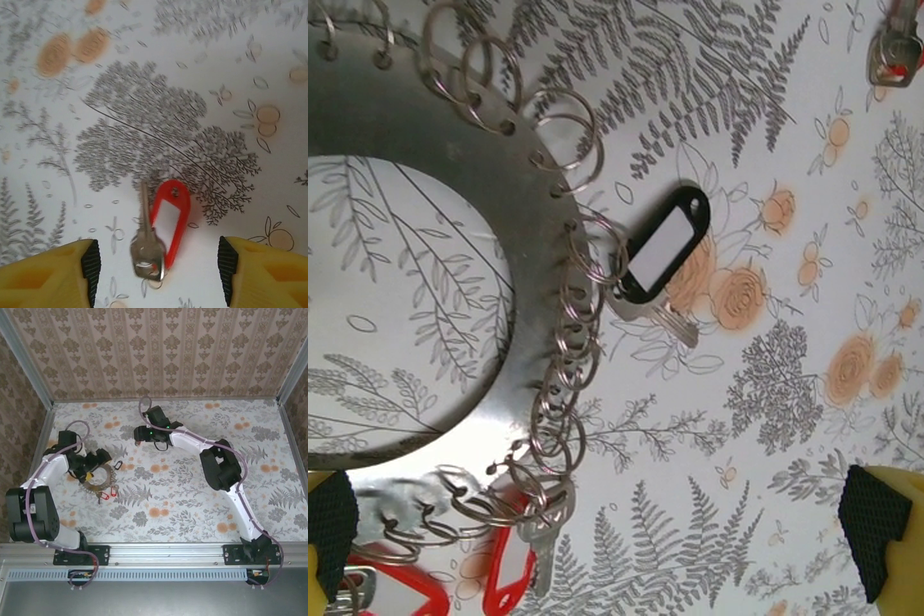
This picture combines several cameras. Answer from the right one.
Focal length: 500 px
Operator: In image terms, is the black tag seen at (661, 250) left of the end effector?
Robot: No
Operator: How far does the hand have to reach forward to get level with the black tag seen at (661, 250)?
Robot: Measured along the approach axis, the fingertips are short of the black tag seen at (661, 250) by 9.7 centimeters.
